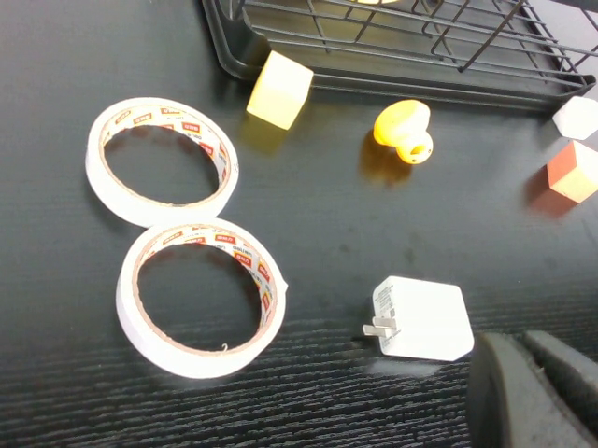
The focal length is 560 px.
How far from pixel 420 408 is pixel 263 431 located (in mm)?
109

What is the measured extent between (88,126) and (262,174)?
124 mm

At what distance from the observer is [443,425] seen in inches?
14.27

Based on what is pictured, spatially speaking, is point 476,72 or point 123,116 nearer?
point 123,116

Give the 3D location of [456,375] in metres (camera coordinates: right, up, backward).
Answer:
(0.110, -0.099, -0.389)

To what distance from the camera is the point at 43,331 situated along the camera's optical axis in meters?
0.299

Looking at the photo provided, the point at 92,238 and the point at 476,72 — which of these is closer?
the point at 92,238

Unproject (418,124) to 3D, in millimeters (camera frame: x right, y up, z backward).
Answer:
(102, 89, -469)

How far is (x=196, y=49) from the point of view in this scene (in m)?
0.471

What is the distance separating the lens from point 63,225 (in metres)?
0.337

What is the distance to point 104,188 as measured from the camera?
0.341 m

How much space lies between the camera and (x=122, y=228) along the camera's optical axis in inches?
13.81

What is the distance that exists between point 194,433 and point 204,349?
4.7cm

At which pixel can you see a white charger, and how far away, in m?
[420,318], 0.361 m

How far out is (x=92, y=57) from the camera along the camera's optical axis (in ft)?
1.378

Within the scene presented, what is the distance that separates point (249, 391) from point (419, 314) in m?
0.119

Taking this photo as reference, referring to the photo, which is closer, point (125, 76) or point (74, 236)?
point (74, 236)

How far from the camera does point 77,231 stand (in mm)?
338
